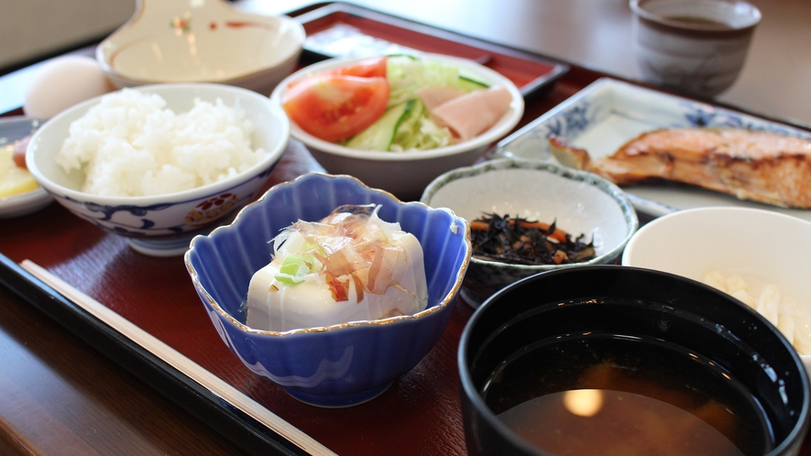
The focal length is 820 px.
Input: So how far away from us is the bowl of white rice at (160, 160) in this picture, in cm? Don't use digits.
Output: forty-one centimetres
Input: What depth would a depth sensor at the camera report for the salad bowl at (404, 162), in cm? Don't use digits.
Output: forty-three centimetres
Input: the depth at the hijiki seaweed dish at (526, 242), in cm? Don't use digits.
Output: forty centimetres
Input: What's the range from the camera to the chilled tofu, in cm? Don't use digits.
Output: thirty-one centimetres
